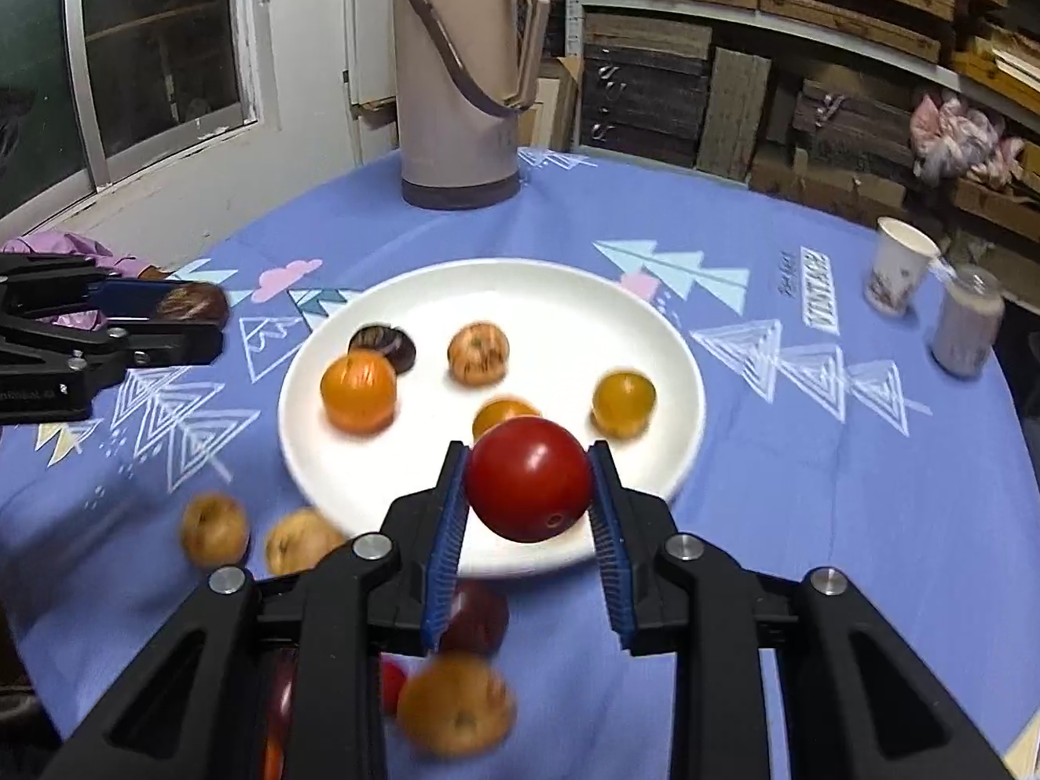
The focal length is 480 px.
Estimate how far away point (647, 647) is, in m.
0.06
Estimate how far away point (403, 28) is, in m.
0.45
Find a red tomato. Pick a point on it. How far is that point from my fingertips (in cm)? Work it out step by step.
Where the fingertips would meet: pixel (529, 470), depth ≈ 12.9 cm
Red tomato: pixel (528, 478), depth ≈ 10.0 cm
Forward = object depth − fingertip depth = 10.0 − 12.9 = -2.9 cm
Right of the fingertips ≈ -0.1 cm
Down from the fingertips ≈ -0.6 cm
Total distance = √(forward² + right² + down²) = √((-2.9)² + (-0.1)² + (-0.6)²) = 3.0 cm
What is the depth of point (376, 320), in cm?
35.0
